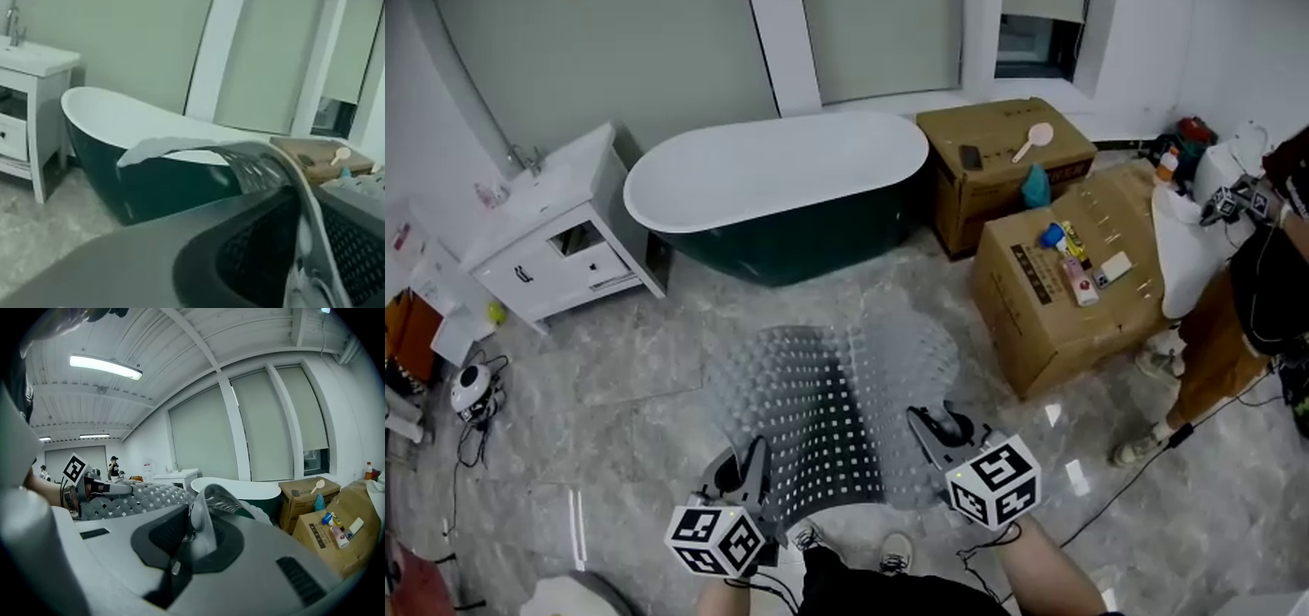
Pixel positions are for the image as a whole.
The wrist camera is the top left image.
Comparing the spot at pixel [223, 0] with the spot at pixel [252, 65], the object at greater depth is the spot at pixel [252, 65].
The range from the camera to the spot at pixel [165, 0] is 1.4 meters.
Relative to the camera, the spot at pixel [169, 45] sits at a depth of 1.6 meters.
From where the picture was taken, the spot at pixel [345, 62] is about 1.7 meters away.
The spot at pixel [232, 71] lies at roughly 1.7 meters from the camera.
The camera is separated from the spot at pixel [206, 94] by 1.6 meters.
